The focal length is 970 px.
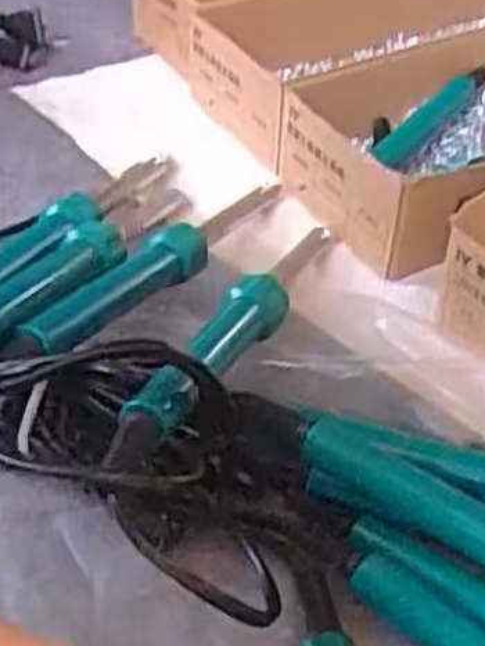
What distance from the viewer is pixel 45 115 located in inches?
23.51

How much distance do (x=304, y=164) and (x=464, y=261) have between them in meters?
0.122

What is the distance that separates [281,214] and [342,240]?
4.3 centimetres

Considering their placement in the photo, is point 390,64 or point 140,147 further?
point 140,147

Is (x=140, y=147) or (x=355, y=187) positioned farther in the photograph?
(x=140, y=147)

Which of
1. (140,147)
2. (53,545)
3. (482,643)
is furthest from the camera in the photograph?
(140,147)

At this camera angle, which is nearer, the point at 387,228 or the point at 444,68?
the point at 387,228

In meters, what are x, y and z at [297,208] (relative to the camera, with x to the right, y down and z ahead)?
(0.030, -0.062, 0.534)

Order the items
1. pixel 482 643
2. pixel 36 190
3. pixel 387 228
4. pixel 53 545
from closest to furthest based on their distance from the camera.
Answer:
pixel 482 643 → pixel 53 545 → pixel 387 228 → pixel 36 190

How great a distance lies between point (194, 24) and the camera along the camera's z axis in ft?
1.852

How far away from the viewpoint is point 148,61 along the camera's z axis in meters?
0.651

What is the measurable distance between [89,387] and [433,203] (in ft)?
0.625

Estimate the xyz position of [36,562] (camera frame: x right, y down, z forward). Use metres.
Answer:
(-0.072, 0.084, 0.341)

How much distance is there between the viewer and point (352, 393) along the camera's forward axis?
37.7cm

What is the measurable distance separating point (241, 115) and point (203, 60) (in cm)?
4.5

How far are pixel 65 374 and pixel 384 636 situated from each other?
140 mm

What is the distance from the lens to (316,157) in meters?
0.488

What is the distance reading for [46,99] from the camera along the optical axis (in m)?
0.608

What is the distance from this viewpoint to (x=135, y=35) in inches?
26.47

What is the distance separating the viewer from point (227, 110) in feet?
1.861

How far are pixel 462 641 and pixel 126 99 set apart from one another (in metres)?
0.423

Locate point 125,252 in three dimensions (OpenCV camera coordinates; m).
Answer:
(-0.049, -0.029, 0.409)

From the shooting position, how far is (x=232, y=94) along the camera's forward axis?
0.558 metres
